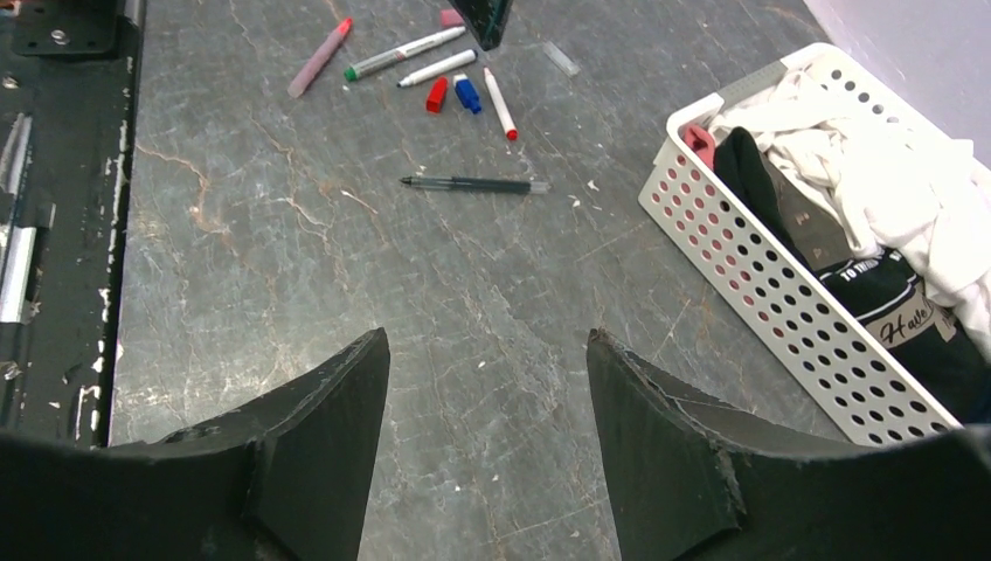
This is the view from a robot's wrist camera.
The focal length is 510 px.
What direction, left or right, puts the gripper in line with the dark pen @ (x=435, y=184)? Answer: Easy: left.
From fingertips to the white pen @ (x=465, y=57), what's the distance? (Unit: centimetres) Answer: The white pen @ (x=465, y=57) is 38.2cm away.
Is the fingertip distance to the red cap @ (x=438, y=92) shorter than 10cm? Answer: no
